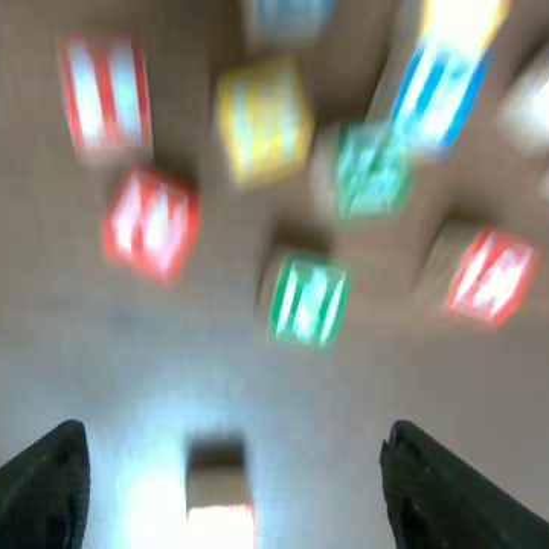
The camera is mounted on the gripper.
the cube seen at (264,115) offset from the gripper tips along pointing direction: 4.5 in.
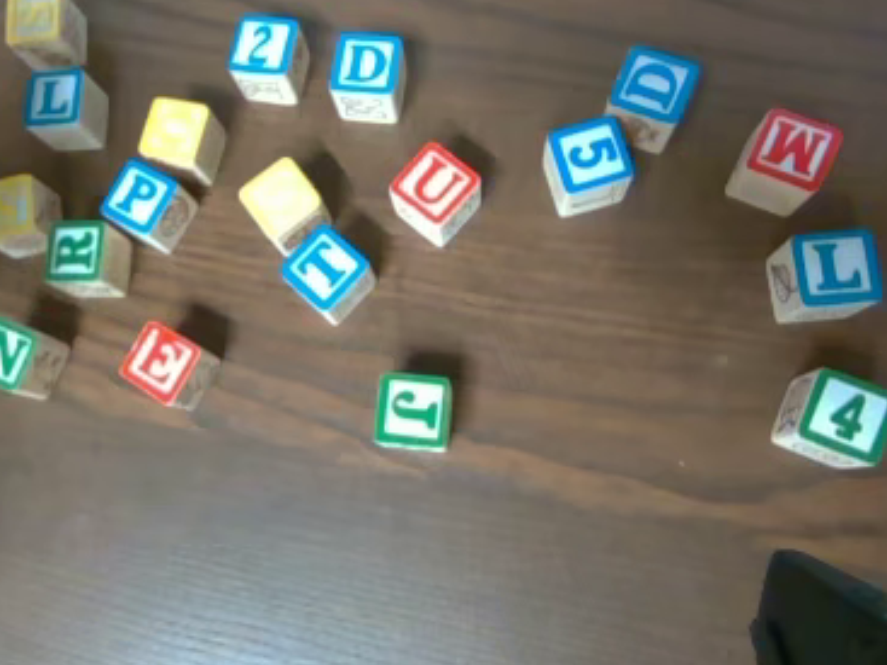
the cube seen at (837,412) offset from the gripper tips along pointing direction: 7.6 in.
